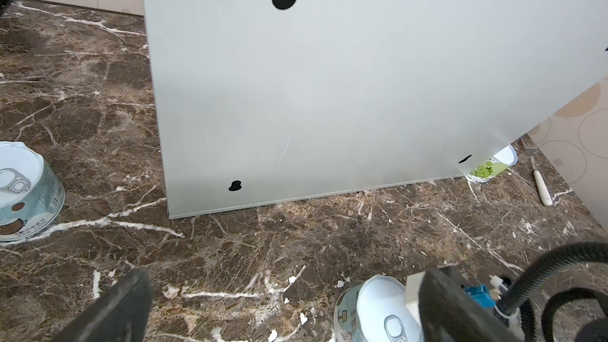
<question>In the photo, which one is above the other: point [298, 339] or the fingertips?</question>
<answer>the fingertips</answer>
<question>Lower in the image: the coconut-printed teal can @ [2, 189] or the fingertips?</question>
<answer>the fingertips</answer>
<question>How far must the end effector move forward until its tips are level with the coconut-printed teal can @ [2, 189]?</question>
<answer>around 145 millimeters</answer>
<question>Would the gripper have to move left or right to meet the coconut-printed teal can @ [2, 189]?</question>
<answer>left</answer>
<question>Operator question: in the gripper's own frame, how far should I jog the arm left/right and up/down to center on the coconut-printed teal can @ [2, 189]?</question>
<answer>left 260 millimeters; down 71 millimeters</answer>
